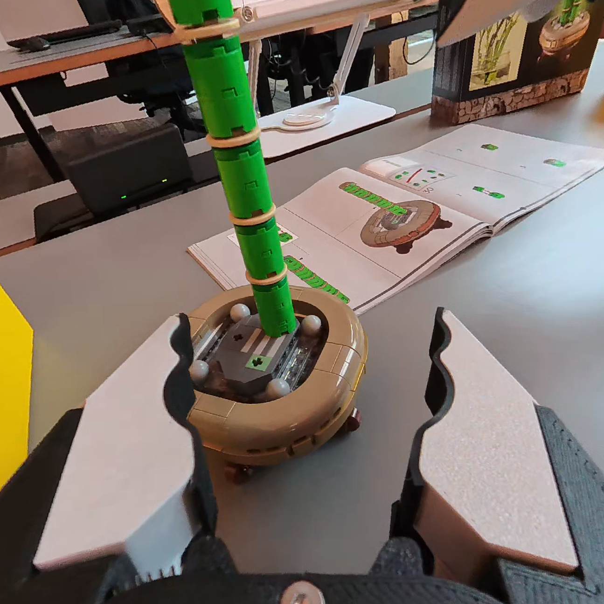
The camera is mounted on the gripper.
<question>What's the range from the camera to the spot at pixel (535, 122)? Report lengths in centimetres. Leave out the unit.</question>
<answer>47.1</answer>
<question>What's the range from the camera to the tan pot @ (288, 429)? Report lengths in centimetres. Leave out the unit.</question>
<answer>13.8</answer>
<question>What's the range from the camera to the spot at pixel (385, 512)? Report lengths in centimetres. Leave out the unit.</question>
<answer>15.4</answer>
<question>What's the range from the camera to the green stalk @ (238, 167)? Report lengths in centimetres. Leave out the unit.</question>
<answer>12.7</answer>
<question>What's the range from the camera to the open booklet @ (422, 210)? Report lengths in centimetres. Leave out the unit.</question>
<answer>32.6</answer>
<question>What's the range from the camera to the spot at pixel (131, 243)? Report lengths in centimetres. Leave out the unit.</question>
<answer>38.4</answer>
